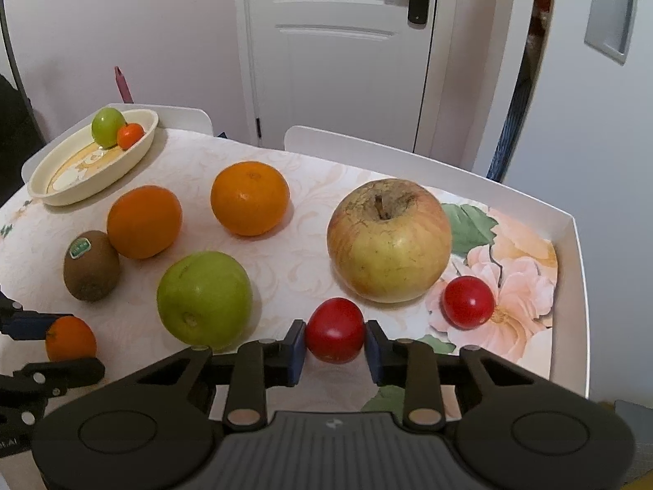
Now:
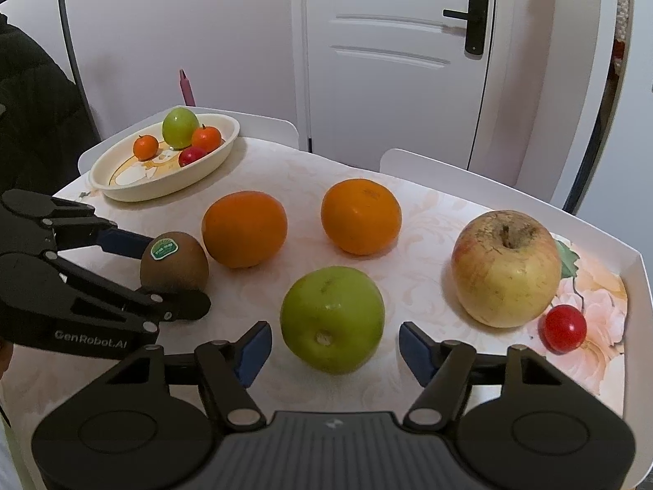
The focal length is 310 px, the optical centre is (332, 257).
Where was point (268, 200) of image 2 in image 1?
[162, 192]
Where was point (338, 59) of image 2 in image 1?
[281, 38]
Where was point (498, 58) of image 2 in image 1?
[443, 25]
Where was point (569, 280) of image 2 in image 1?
[485, 248]
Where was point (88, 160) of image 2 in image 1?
[29, 169]
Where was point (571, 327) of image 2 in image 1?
[472, 301]
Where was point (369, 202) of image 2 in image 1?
[250, 184]
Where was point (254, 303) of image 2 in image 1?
[154, 290]
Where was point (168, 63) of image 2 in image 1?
[111, 58]
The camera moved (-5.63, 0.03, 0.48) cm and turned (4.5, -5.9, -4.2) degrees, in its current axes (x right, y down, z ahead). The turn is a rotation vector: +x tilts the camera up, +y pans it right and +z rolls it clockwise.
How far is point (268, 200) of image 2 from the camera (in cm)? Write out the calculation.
Match in image 1: (162, 192)
Lens distortion: too large to triangulate
Estimated depth ≈ 20.3 cm
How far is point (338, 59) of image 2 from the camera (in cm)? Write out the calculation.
Match in image 1: (281, 38)
Lens distortion: too large to triangulate
Estimated depth ≈ 108.6 cm
